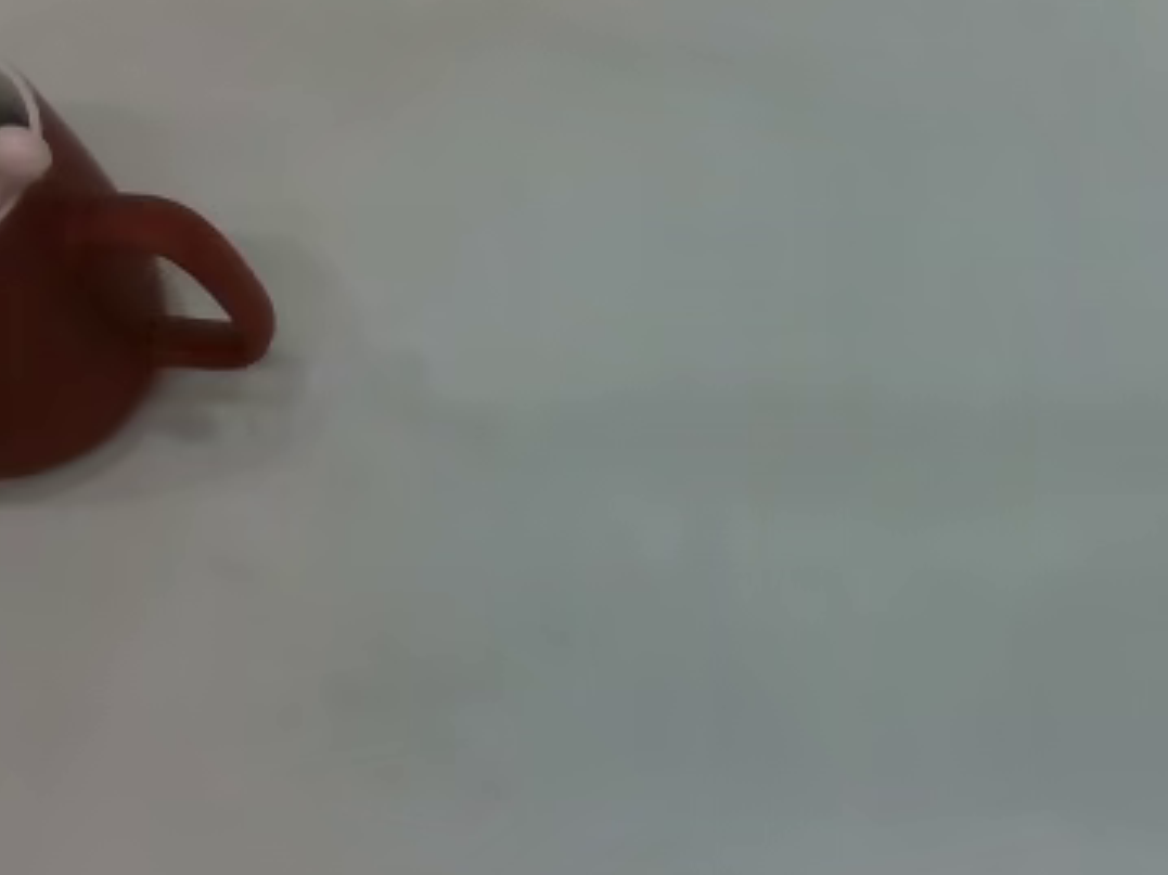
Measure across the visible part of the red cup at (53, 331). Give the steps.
True size ~ 10.1 cm
Endpoints: (53, 108), (53, 470)
Size in the image = 470 - 108 = 362 px
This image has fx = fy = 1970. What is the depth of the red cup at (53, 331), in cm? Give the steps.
Depth = focal length * true size / size in the image = 1970 * 10.1 / 362 = 55.0 cm
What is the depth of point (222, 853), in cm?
49.6
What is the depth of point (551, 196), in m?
0.60
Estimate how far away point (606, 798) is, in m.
0.50
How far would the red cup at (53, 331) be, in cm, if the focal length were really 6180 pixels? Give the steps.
Depth = focal length * true size / size in the image = 6180 * 10.1 / 362 = 172.4 cm
